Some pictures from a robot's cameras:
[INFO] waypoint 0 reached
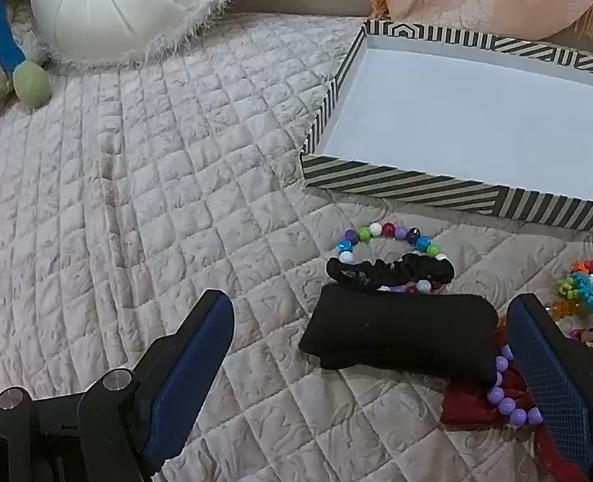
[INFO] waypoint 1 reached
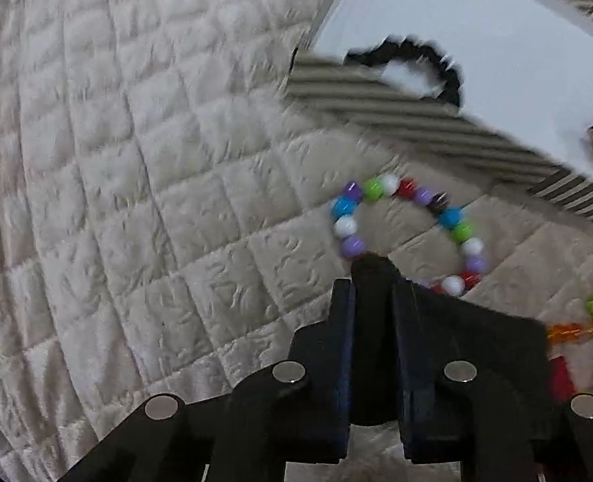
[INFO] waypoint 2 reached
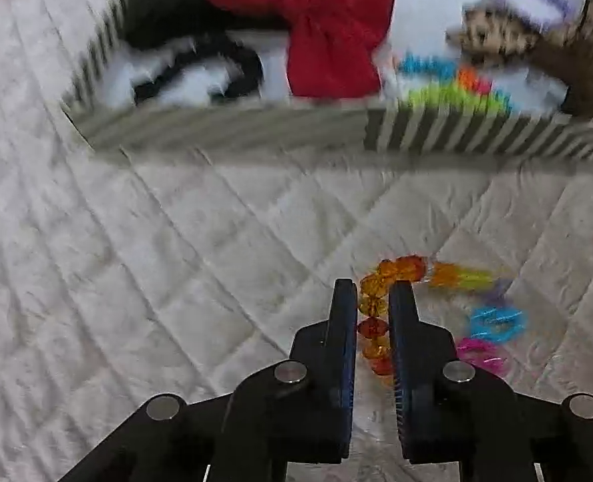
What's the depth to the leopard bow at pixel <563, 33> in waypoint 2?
Approx. 7.6 inches.
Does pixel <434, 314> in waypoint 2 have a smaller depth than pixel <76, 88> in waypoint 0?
Yes.
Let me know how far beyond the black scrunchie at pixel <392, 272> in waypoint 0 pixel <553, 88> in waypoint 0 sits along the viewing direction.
Approx. 4.6 inches.
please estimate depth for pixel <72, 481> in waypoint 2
Approx. 2.1 inches.
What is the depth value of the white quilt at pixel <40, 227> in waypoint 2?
Approx. 7.4 inches.
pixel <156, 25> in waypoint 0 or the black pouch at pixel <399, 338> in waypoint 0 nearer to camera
The black pouch at pixel <399, 338> in waypoint 0.
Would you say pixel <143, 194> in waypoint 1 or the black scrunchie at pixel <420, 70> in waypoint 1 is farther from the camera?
The black scrunchie at pixel <420, 70> in waypoint 1.
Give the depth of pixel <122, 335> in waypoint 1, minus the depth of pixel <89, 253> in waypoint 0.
-6.5 inches.
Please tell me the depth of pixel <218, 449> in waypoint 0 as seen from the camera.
Approx. 8.8 inches.
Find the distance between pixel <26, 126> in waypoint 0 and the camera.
Approx. 18.4 inches.
